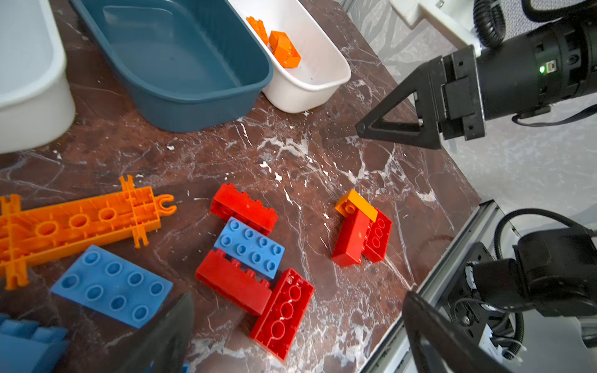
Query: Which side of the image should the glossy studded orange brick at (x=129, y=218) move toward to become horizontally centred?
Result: Right
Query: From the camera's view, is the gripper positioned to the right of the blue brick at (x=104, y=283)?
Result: Yes
